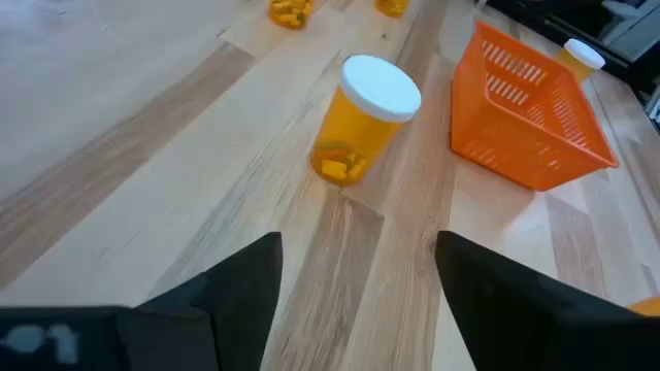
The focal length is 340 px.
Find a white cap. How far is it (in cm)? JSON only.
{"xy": [378, 88], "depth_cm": 16.9}
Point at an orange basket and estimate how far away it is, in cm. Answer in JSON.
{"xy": [526, 128], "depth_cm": 23.4}
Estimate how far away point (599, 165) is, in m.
0.240
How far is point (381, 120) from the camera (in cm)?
16.6
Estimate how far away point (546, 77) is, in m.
0.338
